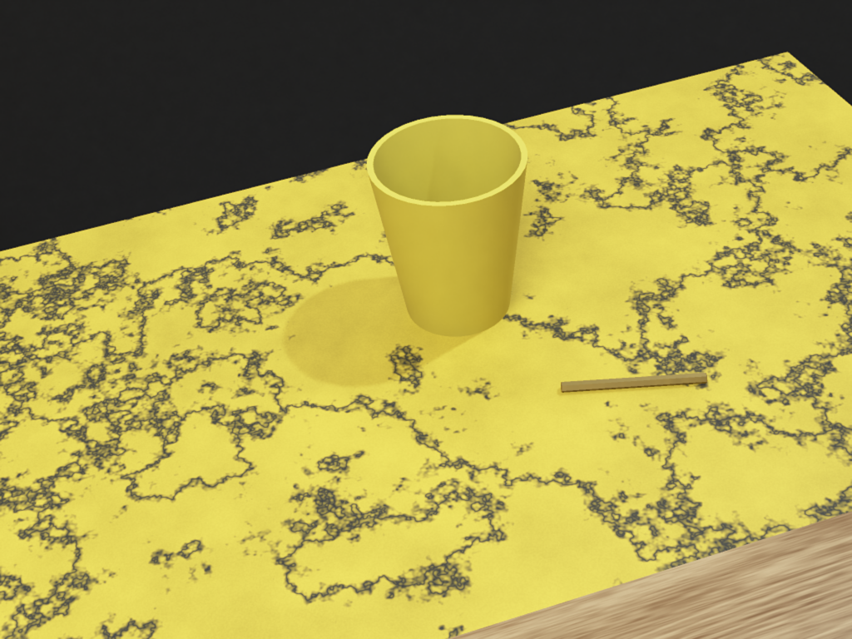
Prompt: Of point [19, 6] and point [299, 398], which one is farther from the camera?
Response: Point [19, 6]

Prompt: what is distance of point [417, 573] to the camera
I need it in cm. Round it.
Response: 53 cm

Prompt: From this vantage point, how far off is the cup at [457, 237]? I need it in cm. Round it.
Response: 59 cm

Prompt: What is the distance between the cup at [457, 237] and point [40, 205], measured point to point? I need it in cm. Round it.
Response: 198 cm

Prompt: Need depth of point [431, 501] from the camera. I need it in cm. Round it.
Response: 56 cm

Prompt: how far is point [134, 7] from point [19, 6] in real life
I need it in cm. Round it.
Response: 29 cm

